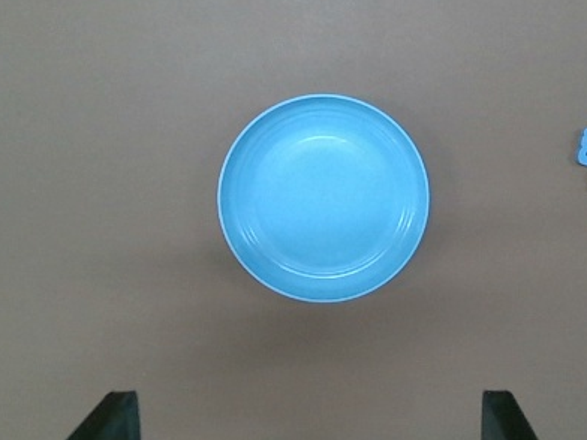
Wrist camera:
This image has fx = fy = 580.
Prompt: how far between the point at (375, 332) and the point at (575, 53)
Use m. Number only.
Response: 0.340

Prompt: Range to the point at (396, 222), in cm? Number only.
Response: 55.6

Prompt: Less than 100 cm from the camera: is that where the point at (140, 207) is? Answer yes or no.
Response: yes

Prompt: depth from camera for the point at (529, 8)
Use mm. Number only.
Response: 523

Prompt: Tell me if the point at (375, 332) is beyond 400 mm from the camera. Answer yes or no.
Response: yes

